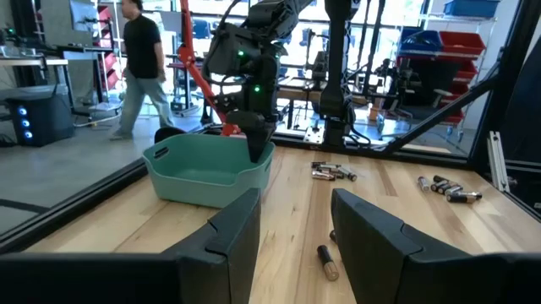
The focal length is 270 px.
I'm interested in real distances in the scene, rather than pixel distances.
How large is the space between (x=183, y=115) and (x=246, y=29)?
11.282 feet

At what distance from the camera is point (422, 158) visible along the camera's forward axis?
69.8 centimetres

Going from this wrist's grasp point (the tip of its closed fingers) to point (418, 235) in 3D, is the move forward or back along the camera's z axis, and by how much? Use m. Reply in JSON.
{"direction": "back", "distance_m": 0.042}

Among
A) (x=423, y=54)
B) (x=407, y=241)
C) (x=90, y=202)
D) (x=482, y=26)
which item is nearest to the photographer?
(x=407, y=241)

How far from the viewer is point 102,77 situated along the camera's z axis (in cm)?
342.3

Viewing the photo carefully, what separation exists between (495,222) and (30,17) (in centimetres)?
430.3

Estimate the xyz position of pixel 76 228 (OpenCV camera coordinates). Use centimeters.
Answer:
(-28.0, 10.5, 38.6)

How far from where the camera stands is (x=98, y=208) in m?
0.435

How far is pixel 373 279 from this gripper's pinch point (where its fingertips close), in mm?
43

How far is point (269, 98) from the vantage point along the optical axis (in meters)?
0.460

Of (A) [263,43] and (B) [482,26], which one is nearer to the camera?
(A) [263,43]

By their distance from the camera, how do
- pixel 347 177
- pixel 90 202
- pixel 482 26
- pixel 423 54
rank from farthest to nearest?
1. pixel 482 26
2. pixel 423 54
3. pixel 347 177
4. pixel 90 202

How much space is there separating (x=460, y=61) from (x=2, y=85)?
454.7cm

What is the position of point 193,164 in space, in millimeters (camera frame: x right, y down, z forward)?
(-170, 20, 587)

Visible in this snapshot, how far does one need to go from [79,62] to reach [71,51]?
13.4 cm

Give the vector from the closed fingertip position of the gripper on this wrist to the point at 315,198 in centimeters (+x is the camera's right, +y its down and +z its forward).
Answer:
(6.8, 6.2, 39.5)

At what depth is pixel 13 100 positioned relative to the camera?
2.547 m

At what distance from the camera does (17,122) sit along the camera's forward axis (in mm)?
2635

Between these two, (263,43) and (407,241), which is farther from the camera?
(263,43)

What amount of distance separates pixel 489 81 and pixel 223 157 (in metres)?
0.617

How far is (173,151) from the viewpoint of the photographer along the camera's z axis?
1.804 feet

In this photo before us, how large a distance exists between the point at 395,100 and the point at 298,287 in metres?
2.352

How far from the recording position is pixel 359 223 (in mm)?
79

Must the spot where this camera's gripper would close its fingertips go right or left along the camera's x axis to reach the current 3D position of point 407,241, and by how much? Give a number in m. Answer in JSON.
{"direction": "right", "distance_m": 0.021}

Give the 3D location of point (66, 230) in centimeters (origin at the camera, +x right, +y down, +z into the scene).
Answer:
(-29.1, 10.6, 38.1)

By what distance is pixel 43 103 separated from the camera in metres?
2.702

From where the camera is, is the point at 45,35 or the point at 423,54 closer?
the point at 423,54
